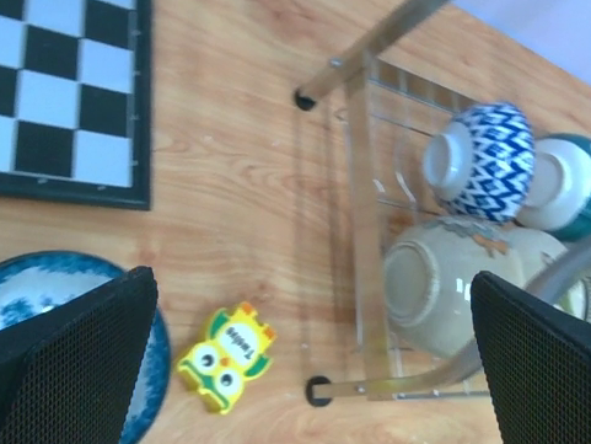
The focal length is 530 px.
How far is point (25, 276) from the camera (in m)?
0.284
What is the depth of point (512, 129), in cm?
43.3
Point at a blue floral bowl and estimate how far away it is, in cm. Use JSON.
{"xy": [33, 282], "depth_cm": 29.3}
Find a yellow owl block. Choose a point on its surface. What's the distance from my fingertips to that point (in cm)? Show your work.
Where the fingertips would meet: pixel (310, 277), depth ≈ 14.9 cm
Yellow owl block: pixel (225, 362), depth ≈ 36.1 cm
Forward = object depth − fingertip depth = 36.1 − 14.9 = 21.2 cm
Right of the fingertips ≈ -5.9 cm
Down from the fingertips ≈ 8.4 cm
Straight-line distance = √(forward² + right² + down²) = √(21.2² + (-5.9)² + 8.4²) = 23.6 cm
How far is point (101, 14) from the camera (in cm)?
38.2
